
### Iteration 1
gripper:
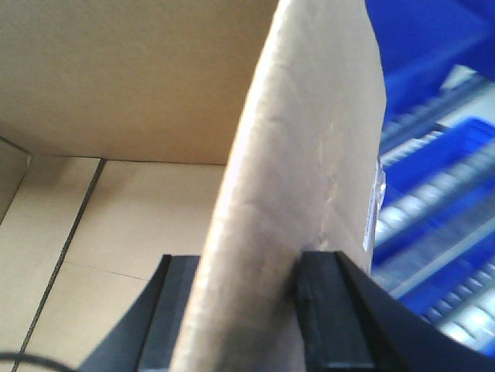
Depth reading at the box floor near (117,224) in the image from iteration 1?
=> 383 millimetres
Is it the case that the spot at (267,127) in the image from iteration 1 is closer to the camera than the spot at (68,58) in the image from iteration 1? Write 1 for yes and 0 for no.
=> 1

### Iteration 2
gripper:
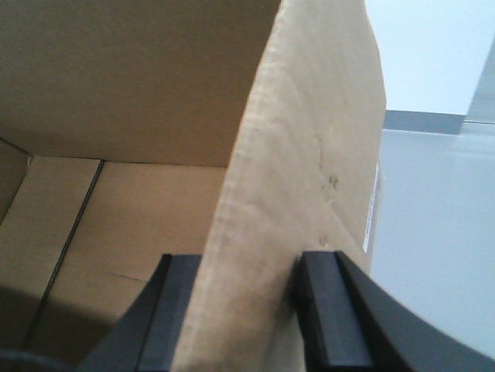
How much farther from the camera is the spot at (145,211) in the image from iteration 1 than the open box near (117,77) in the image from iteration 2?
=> 110 millimetres
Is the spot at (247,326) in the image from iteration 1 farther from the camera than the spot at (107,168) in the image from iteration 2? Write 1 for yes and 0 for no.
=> 0

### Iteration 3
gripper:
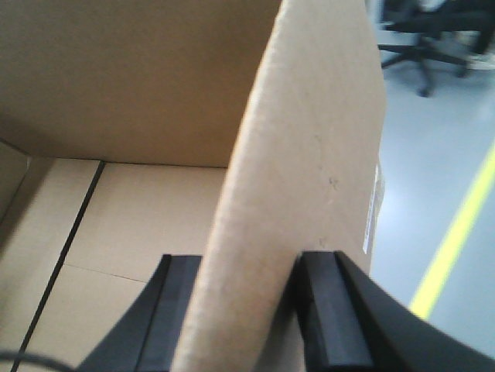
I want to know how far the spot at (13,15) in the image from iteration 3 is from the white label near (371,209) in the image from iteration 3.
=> 245 millimetres
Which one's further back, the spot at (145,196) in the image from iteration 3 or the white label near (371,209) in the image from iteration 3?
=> the spot at (145,196) in the image from iteration 3
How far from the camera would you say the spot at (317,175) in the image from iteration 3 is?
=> 129 millimetres
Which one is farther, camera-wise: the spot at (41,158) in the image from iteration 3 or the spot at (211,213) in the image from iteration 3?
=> the spot at (41,158) in the image from iteration 3
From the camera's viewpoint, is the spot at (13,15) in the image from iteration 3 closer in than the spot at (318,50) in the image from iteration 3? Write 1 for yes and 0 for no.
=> 0
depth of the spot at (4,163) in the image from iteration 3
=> 408 millimetres
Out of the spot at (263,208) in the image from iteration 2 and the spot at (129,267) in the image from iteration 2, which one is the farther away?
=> the spot at (129,267) in the image from iteration 2
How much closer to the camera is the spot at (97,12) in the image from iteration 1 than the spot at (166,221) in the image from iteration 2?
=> 163 millimetres
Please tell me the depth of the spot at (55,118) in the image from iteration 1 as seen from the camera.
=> 354 millimetres
